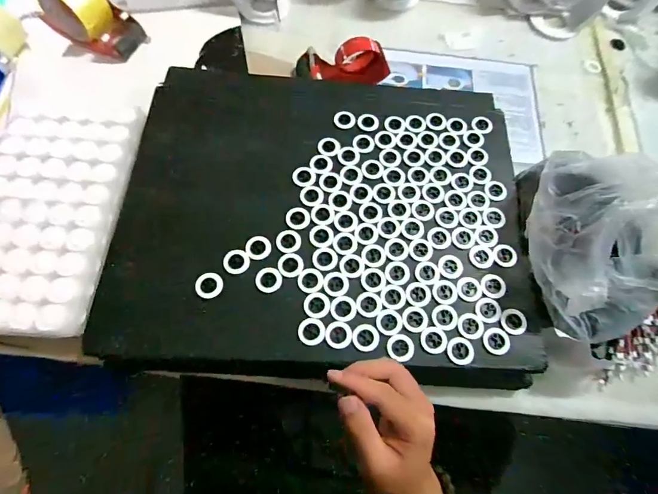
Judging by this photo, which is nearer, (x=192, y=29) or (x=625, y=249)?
(x=625, y=249)

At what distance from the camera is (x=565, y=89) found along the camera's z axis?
651mm

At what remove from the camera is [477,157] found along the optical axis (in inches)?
20.19

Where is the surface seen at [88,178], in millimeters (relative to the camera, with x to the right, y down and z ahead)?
(-299, -85, 474)

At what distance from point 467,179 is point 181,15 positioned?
571 mm

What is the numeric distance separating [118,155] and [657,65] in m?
0.992

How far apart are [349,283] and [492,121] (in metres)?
0.329

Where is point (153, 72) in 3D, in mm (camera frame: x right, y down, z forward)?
(-273, -273, 594)

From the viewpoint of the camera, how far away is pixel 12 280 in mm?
422

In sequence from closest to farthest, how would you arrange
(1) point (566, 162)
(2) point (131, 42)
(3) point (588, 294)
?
(3) point (588, 294)
(1) point (566, 162)
(2) point (131, 42)

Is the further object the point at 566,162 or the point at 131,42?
the point at 131,42

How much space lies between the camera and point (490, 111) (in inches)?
21.66

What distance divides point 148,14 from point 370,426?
747 millimetres

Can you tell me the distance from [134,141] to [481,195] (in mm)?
458

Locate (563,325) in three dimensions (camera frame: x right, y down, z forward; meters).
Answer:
(0.268, 0.090, 0.434)

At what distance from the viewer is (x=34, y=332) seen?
1.322 feet

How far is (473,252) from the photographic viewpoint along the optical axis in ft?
1.502

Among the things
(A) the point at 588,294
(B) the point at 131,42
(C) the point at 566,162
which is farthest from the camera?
(B) the point at 131,42

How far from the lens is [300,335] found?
0.408 metres

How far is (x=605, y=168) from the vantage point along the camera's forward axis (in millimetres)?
455

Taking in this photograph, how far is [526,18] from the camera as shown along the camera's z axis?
73.2cm

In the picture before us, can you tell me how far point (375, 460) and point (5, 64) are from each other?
76.6cm

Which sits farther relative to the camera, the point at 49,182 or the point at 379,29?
the point at 379,29
